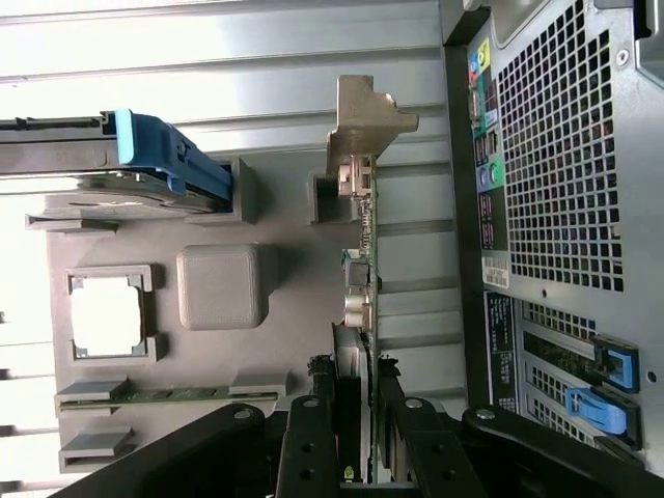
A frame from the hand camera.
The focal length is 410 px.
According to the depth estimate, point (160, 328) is 276 millimetres from the camera.
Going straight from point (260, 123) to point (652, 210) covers 228 millimetres.
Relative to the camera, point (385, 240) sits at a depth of 284 millimetres.
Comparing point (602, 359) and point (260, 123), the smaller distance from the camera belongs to point (602, 359).
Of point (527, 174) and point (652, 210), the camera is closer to point (652, 210).
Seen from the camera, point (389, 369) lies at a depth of 143 millimetres.
